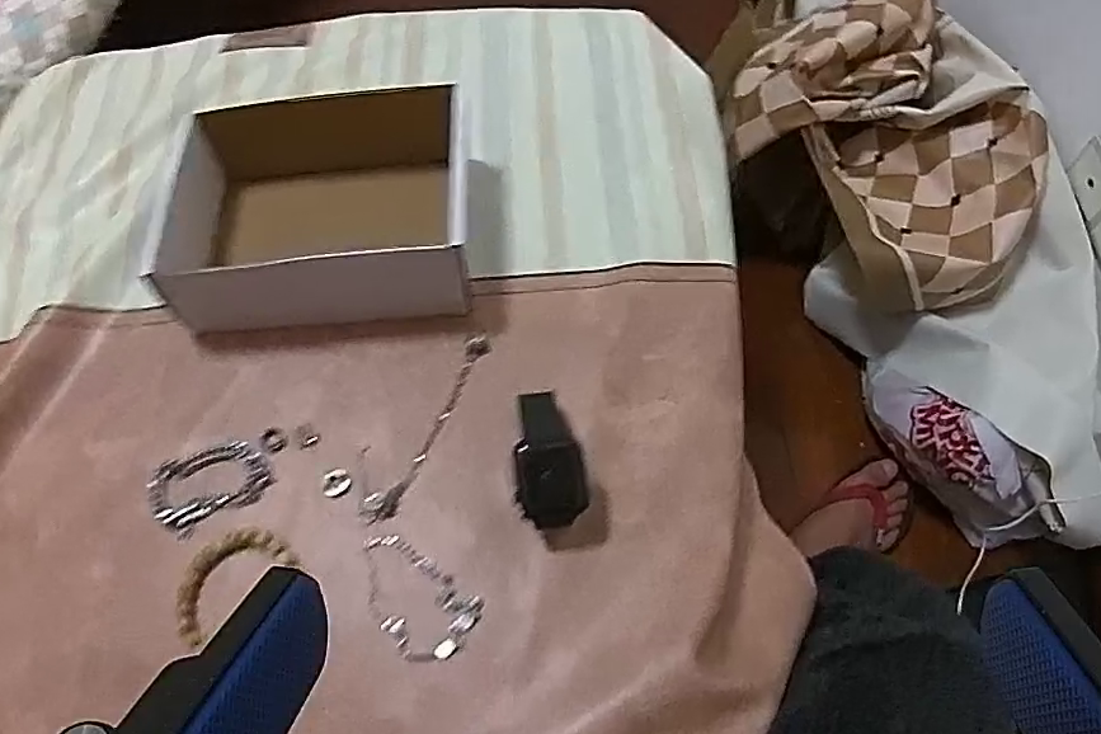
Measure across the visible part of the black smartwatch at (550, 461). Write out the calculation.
Actual size: about 6.9 cm
Edge pixels: (546, 392), (554, 528)
Size in pixels = sqrt((554 - 546)^2 + (528 - 392)^2) = 136 px
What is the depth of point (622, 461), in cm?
41.5
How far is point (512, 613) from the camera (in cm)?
37.2
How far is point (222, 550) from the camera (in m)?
0.364
